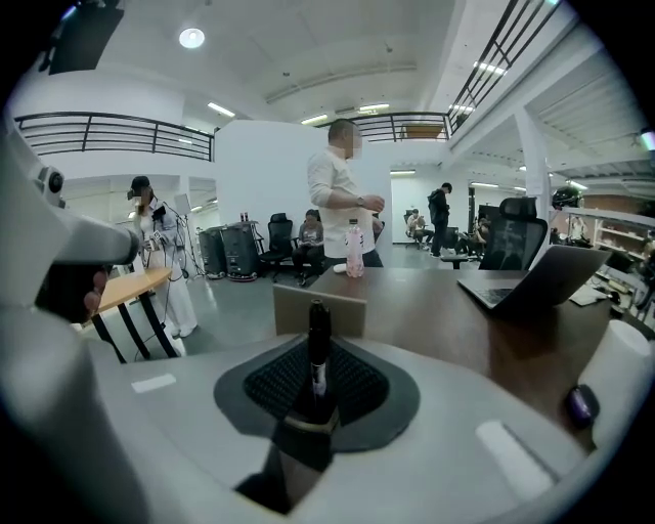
**Question:** What's the distance between the black pen at x=318, y=343 and the spot at pixel x=217, y=229?
**Answer:** 3.45 meters

**Question:** From the camera, how far is the spot at pixel x=287, y=208?
**Answer:** 2.73 meters

**Question:** which is deeper the black pen at x=318, y=343 or the spot at pixel x=356, y=164
**Answer:** the spot at pixel x=356, y=164

**Question:** Measure the straight-line distance from the spot at pixel x=397, y=219 to the spot at pixel x=199, y=340.
**Answer:** 5.07 meters

**Question:** How far does the spot at pixel x=276, y=231 sit from the spot at pixel x=269, y=156?
**Answer:** 1.51 meters

